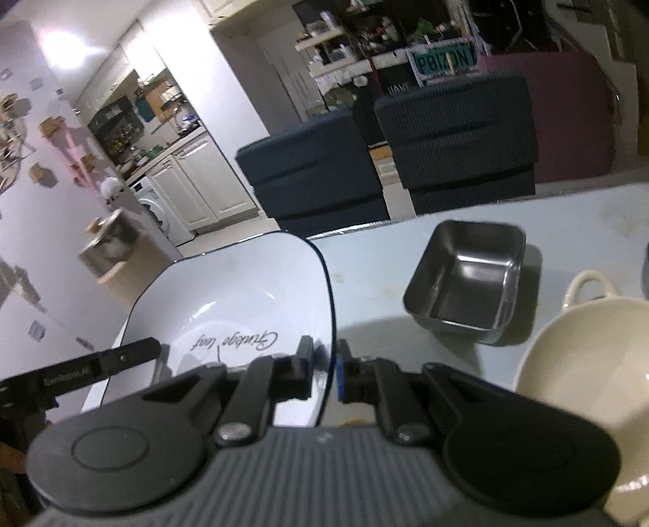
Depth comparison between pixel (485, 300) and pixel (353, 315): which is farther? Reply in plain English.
Farther: pixel (353, 315)
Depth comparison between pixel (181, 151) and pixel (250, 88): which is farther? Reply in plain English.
Farther: pixel (181, 151)
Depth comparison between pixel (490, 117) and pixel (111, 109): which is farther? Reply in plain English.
Farther: pixel (111, 109)
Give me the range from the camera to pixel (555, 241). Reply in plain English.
Depth: 28.6 centimetres.
